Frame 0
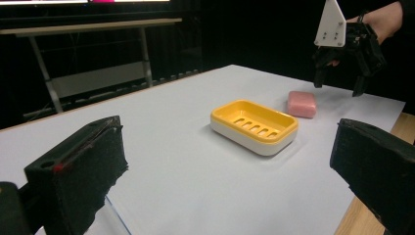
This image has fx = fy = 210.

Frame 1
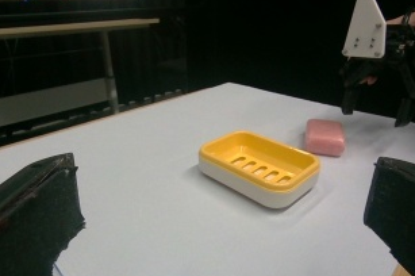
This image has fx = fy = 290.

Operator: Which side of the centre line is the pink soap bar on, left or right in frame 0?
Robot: Right
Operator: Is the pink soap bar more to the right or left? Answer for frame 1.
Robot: Right
